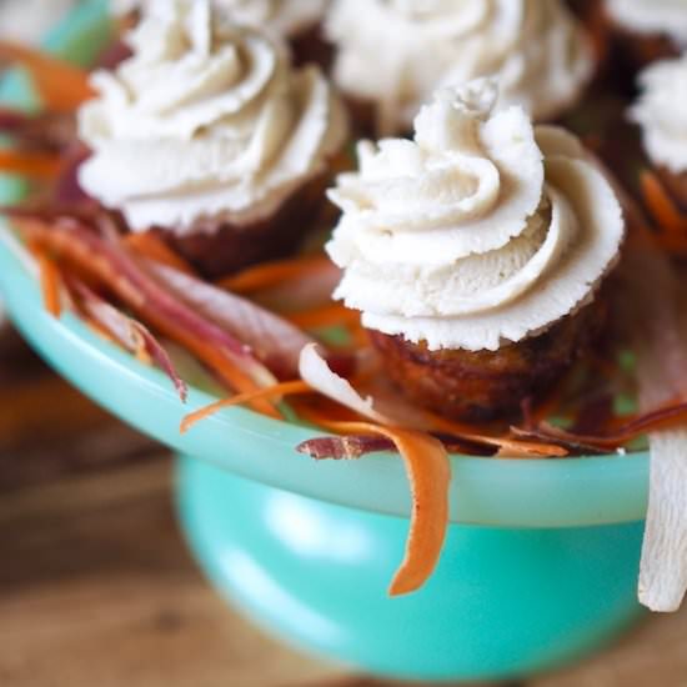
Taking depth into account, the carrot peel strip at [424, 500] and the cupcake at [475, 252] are 0.037 m apart.
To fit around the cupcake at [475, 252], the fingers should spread 0.043 m.
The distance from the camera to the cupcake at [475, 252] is 0.262 m.
